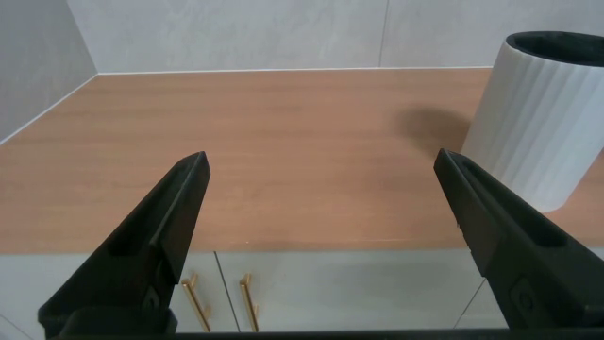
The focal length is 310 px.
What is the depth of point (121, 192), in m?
0.450
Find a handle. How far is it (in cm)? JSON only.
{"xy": [202, 312], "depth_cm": 48.3}
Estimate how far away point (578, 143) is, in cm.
35.3
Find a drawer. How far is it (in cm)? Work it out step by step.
Pixel: (330, 291)
Edge pixels: (229, 292), (477, 289)
Span in pixels = sqrt((477 - 229)^2 + (292 - 289)^2) = 248 px
Physical span ≈ 39.4 cm
Distance from the camera = focal length * physical span / span in pixels = 310 * 39.4 / 248 = 49.2 cm
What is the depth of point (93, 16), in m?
0.742
